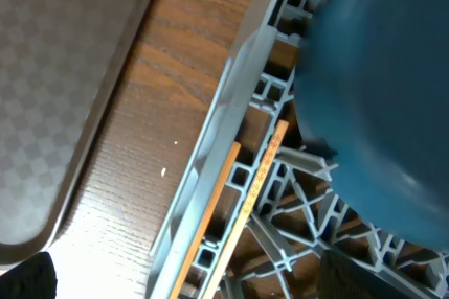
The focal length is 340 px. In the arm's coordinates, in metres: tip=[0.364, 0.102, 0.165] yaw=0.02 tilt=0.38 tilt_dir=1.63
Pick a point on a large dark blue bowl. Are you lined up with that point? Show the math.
Large dark blue bowl: pixel (406, 83)
Where the gripper would land: (182, 218)
Error right in the image: about 0.107 m
Error up in the image: about 0.067 m
Image right, in the arm's axes = (cos(yaw), sin(yaw)) = (cos(0.02), sin(0.02)) = (1.000, 0.020)
Image up, in the arm's axes = (-sin(yaw), cos(yaw)) = (-0.020, 1.000)
Move = error right * image right + error up * image up = 0.107 * (1.000, 0.020) + 0.067 * (-0.020, 1.000) = (0.106, 0.069) m
Goal = tip + move = (0.364, 0.102) + (0.106, 0.069) = (0.470, 0.171) m
Length of the move = sqrt(0.106^2 + 0.069^2) = 0.126 m
Lined up (within 0.02 m)? 0.126 >= 0.02, so no
